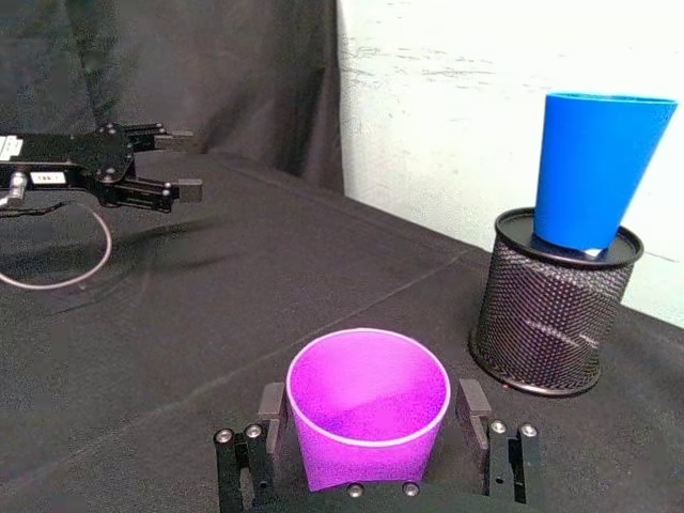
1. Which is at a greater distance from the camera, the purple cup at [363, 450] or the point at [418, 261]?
the point at [418, 261]
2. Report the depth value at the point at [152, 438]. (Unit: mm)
232 millimeters
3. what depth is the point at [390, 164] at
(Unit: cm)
90.8 centimeters
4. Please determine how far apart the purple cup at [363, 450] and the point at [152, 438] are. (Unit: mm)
158 millimeters
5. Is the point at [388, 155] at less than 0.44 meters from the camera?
no
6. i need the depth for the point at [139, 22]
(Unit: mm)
702 millimeters
